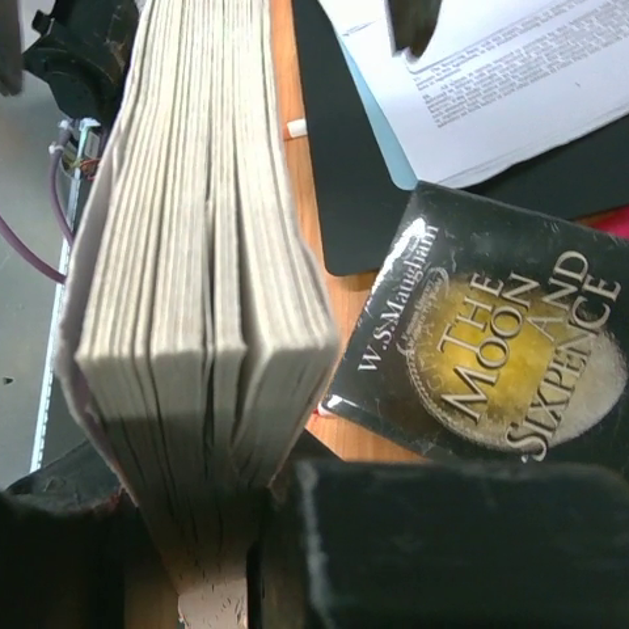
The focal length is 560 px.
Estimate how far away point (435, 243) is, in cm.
33.0
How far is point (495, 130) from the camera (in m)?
0.350
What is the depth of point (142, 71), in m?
0.083
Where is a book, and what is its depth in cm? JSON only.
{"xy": [197, 347], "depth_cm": 5.6}
